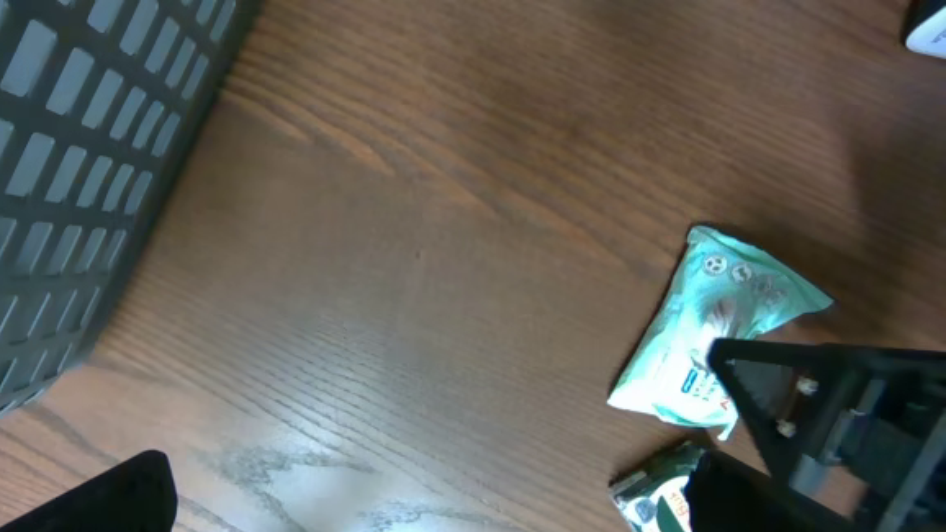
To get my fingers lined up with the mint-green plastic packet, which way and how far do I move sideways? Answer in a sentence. Taken left-right from the claw, the mint-green plastic packet is located 18.4 centimeters right.
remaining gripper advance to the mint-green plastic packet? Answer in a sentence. The forward distance from the fingertips along the gripper's pointing direction to the mint-green plastic packet is 21.1 centimeters.
